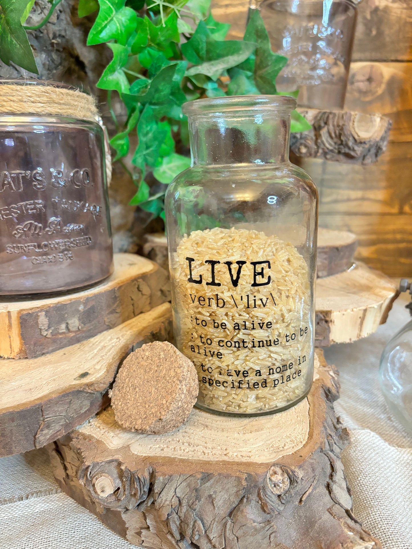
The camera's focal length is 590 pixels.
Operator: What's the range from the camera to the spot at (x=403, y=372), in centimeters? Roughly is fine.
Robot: 40 centimeters
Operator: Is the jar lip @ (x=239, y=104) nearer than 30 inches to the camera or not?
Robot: Yes
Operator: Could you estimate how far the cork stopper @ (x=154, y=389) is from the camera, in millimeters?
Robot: 338 millimeters
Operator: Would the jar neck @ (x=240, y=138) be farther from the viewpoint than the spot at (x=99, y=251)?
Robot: No
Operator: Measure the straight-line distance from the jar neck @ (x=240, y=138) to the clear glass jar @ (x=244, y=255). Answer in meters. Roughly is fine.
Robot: 0.07 meters
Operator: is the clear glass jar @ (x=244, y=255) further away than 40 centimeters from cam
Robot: No
